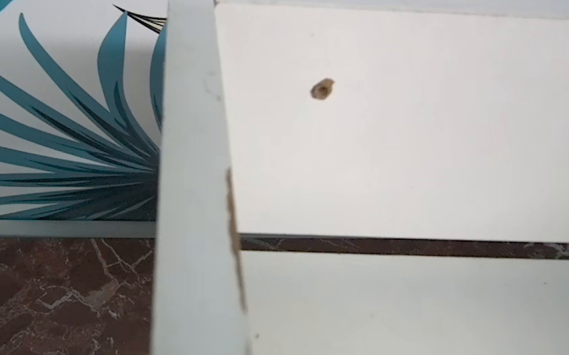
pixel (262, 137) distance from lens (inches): 5
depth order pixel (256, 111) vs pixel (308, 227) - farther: pixel (308, 227)
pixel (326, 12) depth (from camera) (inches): 4
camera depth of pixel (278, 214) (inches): 6
